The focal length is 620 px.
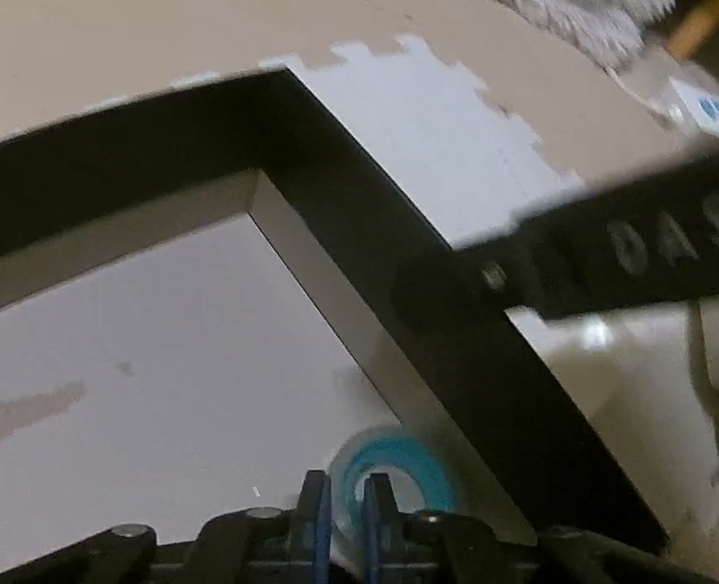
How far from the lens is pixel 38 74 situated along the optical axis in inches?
9.58

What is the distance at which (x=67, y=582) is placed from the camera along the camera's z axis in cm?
7.7

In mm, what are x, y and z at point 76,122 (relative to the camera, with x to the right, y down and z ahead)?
(-73, -46, 145)

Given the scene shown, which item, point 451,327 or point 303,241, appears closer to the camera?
point 451,327

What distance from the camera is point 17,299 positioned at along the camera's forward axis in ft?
0.57

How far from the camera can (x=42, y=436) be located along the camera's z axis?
15.8cm

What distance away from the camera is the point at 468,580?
0.259ft

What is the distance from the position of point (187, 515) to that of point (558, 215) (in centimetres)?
12.9

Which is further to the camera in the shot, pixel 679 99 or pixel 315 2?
pixel 679 99

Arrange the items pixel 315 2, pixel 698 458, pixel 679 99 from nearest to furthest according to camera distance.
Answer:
1. pixel 698 458
2. pixel 315 2
3. pixel 679 99

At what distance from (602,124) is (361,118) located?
0.576 feet

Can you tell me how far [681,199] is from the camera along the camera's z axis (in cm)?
6.8

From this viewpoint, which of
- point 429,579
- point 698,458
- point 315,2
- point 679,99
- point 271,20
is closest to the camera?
point 429,579

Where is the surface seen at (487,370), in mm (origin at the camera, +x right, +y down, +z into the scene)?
(34, 20, 158)

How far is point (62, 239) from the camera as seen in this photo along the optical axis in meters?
0.17

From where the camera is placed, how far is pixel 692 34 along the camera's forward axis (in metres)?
0.51

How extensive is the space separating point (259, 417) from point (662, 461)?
0.16m

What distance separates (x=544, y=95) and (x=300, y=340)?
251mm

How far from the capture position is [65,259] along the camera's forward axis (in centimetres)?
17.9

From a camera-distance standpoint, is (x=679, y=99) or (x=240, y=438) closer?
(x=240, y=438)

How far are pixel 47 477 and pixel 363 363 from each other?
106 mm

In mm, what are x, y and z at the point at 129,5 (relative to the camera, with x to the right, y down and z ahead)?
(-123, -158, 291)
